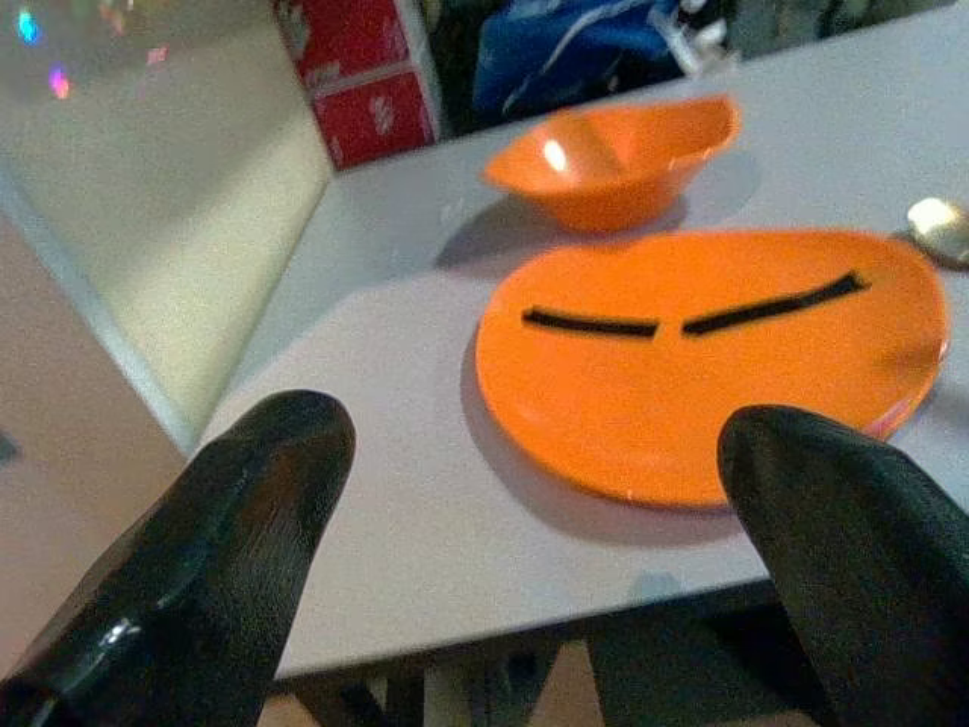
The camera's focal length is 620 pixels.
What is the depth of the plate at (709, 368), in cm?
27.2
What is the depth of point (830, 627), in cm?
7.7
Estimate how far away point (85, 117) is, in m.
0.357
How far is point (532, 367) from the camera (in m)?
0.324
